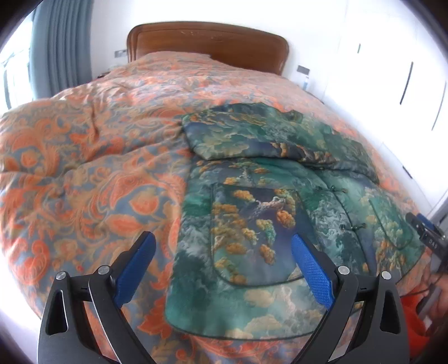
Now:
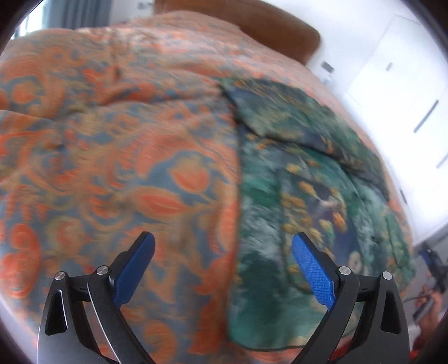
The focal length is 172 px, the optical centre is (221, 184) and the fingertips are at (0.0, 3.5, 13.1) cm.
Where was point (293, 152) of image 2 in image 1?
[239, 166]
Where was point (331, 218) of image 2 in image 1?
[274, 216]
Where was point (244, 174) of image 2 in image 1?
[186, 194]
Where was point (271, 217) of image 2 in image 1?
[201, 224]
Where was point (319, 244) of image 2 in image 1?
[254, 241]
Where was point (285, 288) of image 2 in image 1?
[211, 281]
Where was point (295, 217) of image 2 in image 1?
[224, 221]
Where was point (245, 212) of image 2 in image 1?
[181, 223]
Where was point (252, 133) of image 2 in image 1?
[201, 159]
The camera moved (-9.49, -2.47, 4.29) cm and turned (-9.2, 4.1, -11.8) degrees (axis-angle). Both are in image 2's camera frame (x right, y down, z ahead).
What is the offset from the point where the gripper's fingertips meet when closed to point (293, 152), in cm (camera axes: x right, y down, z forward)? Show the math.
In image 1: (239, 166)
Lens distortion: too large to triangulate
Depth ≈ 24.5 cm
Right of the camera ≈ 11.2 cm
Down from the camera ≈ -4.9 cm
From the fingertips = (right, down, depth) − fingertips = (11.2, -4.9, 24.5) − (0.0, 3.5, 13.1) = (11.2, -8.4, 11.4) cm
Between the fingers? no
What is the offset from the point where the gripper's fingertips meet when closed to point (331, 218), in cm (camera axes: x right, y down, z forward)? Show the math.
In image 1: (274, 216)
Lens distortion: too large to triangulate
Depth ≈ 18.2 cm
Right of the camera ≈ 14.0 cm
Down from the camera ≈ 4.4 cm
From the fingertips = (right, down, depth) − fingertips = (14.0, 4.4, 18.2) − (0.0, 3.5, 13.1) = (14.0, 0.9, 5.1) cm
Between the fingers? no
